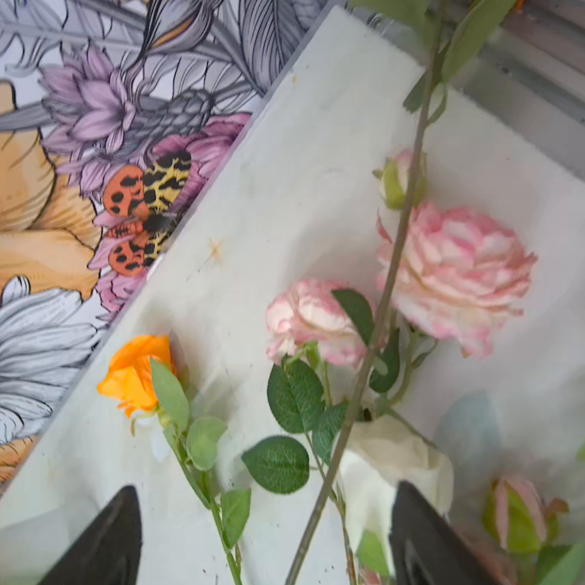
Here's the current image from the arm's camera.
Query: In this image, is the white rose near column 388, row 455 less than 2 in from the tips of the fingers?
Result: No.
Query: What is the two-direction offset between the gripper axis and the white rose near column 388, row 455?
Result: Right 2.0 in and down 1.8 in.
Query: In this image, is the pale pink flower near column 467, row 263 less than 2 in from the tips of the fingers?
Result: No.
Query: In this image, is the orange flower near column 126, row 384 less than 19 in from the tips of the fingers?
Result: Yes.
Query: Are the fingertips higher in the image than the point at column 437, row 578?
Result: Yes.
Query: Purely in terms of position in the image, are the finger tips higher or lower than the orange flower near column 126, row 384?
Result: Lower.
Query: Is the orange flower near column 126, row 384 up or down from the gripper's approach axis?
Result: Down.
